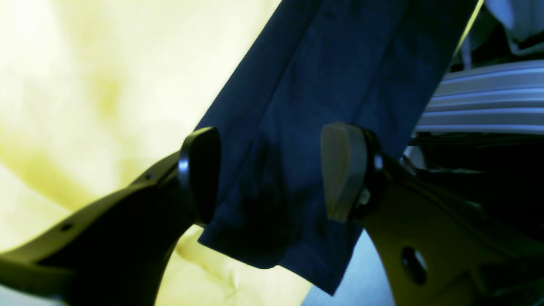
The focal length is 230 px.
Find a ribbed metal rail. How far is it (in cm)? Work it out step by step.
Pixel: (488, 97)
Edges: (479, 68), (479, 131)
Size in pixels = 131 − 68 = 63 px
Real size ≈ 7.9 cm
Depth = focal length × real size ÷ size in pixels = 230 × 7.9 ÷ 63 = 28.8 cm
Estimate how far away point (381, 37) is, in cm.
21.7
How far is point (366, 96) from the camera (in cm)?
21.9
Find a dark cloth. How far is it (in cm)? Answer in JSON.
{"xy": [340, 76], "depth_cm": 20.5}
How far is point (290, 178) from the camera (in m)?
0.199
